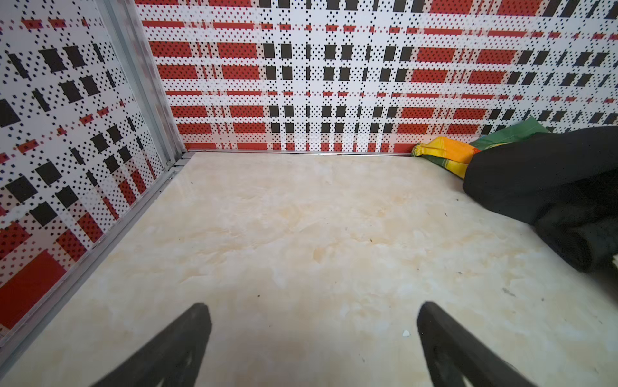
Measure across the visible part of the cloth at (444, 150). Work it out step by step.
True size ≈ 5.5 cm
Endpoints: (439, 164), (450, 139)
Apparent size = √((450 − 439)² + (164 − 139)²) = 27 px
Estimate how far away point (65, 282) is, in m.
0.274
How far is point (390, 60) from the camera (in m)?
0.406
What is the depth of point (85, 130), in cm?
30.4
